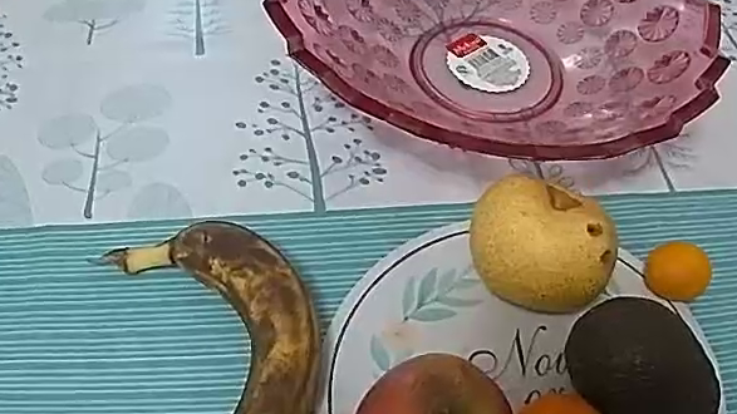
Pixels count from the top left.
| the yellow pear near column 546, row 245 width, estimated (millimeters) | 70 |
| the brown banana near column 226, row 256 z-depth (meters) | 0.37 |
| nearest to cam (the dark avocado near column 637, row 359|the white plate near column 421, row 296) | dark avocado |
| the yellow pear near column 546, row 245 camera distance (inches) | 13 |
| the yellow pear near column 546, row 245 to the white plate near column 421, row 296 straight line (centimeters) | 7 |
